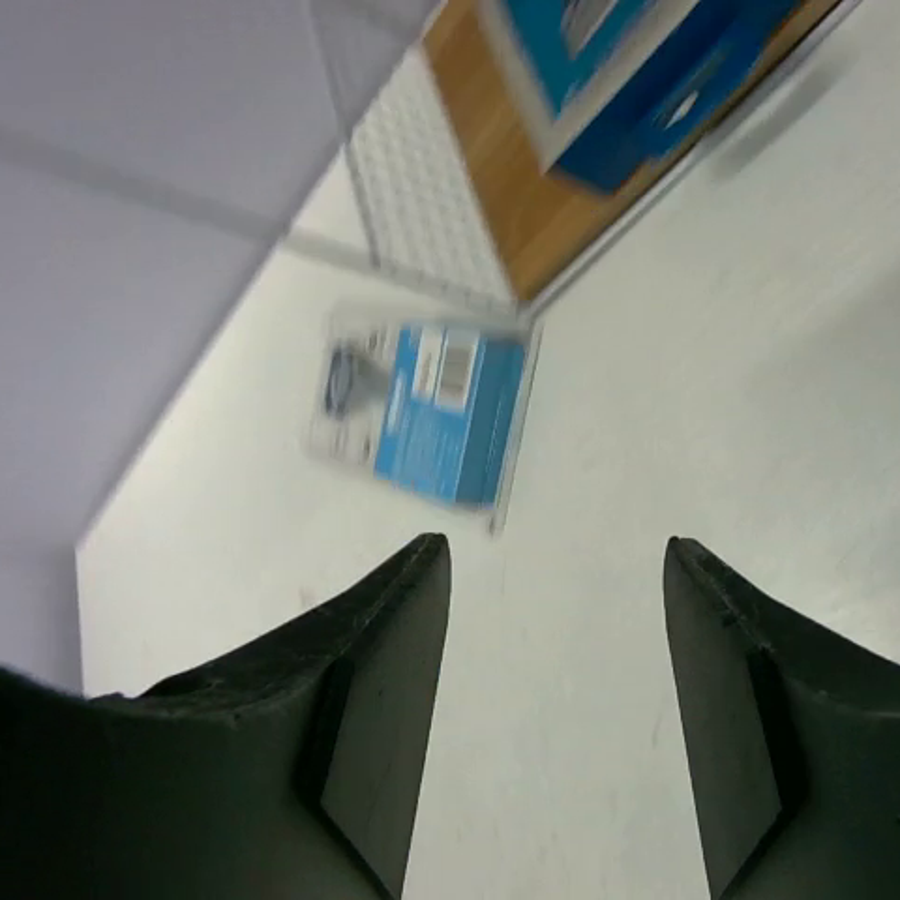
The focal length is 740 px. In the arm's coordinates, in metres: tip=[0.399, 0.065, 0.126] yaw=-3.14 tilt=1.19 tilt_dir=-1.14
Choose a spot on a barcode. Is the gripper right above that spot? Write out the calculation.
Barcode: at (458, 351)
Where the gripper would land: (822, 544)
Offset right in the image ≈ -0.160 m
Offset up in the image ≈ 0.089 m
Image right, in the arm's axes = (cos(yaw), sin(yaw)) = (cos(-3.14), sin(-3.14)) = (-1.000, -0.002)
Image up, in the arm's axes = (-sin(yaw), cos(yaw)) = (0.002, -1.000)
Move = offset right * image right + offset up * image up = -0.160 * (-1.000, -0.002) + 0.089 * (0.002, -1.000) = (0.160, -0.089) m
Target = tip + move = (0.399, 0.065) + (0.160, -0.089) = (0.559, -0.024) m
Length of the move = sqrt(0.160^2 + (-0.089)^2) = 0.183 m
Lined up (within 0.02 m)? 0.183 >= 0.02, so no
